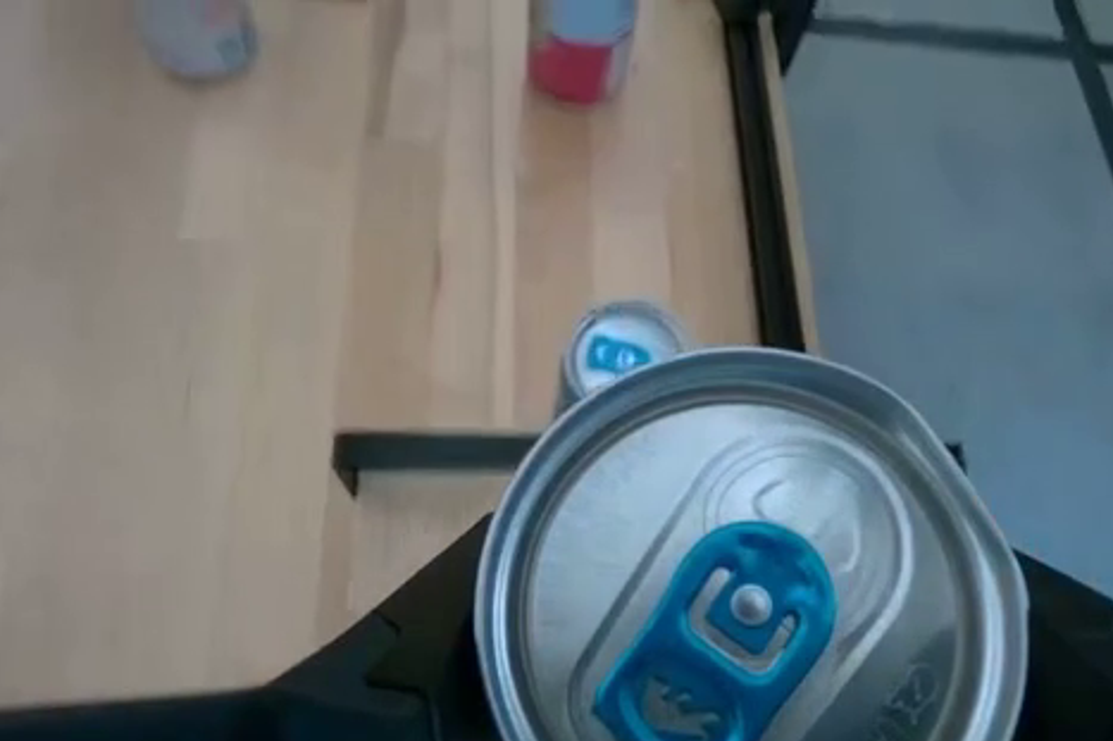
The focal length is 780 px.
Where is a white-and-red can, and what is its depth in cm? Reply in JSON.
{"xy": [563, 58], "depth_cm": 45.5}
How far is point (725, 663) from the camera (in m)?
0.07
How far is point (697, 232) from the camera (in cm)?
45.9
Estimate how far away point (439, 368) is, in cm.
40.8
